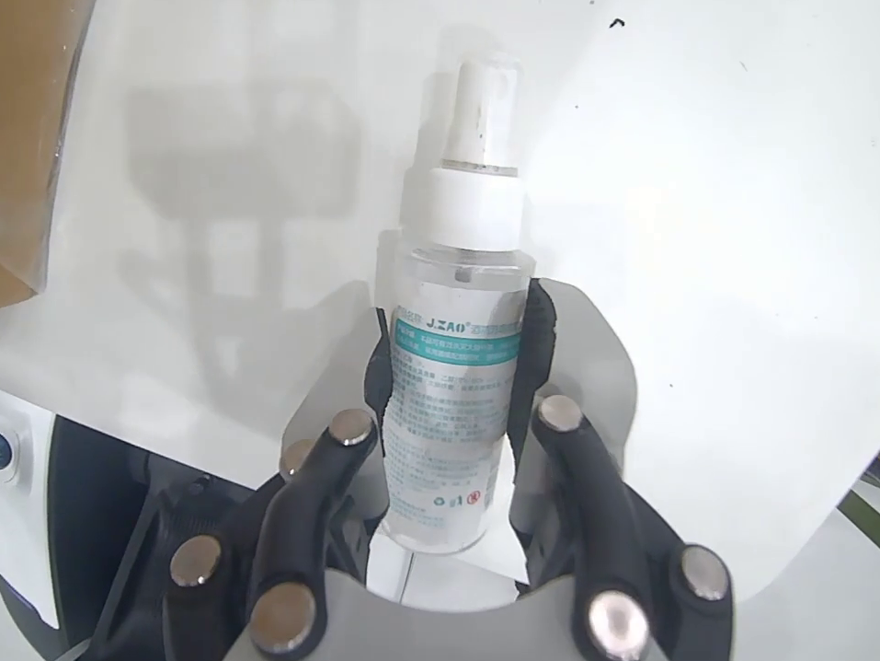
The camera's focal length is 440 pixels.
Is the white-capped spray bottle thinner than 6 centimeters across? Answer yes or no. yes
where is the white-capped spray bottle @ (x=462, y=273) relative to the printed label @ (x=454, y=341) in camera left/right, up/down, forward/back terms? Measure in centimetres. right 0.2 centimeters, then up 1.6 centimeters, then back 0.4 centimeters
